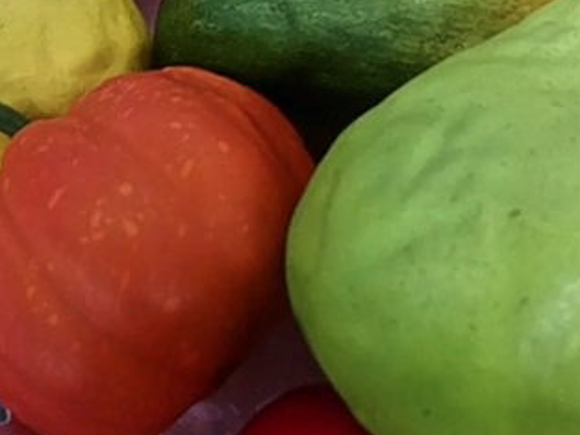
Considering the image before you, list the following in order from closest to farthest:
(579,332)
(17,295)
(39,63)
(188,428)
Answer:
(579,332), (17,295), (39,63), (188,428)

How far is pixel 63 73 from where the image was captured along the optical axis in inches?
4.94

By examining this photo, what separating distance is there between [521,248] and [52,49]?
0.10m

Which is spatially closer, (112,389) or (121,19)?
(112,389)

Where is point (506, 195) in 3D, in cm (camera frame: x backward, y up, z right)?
(-7.4, 0.3, 2.6)

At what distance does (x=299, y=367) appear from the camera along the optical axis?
0.514 ft

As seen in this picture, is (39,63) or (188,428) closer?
(39,63)

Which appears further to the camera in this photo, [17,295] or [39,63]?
[39,63]

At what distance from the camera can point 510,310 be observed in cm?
7.1

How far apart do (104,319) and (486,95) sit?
0.06 meters

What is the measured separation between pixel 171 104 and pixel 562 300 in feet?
0.22

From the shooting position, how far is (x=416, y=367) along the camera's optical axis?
0.252 feet

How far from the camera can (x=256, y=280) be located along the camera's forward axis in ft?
0.33

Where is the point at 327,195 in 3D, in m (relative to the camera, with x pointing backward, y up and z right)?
(-0.088, 0.003, 0.005)

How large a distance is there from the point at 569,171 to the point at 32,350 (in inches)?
3.19

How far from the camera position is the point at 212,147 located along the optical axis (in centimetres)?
9.8

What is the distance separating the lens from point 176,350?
0.314 feet

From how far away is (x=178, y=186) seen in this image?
0.10m

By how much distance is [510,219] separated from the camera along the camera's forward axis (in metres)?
0.07

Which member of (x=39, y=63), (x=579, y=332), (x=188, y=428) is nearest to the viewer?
(x=579, y=332)

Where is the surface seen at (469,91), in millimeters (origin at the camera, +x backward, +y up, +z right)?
(-83, 17, 24)
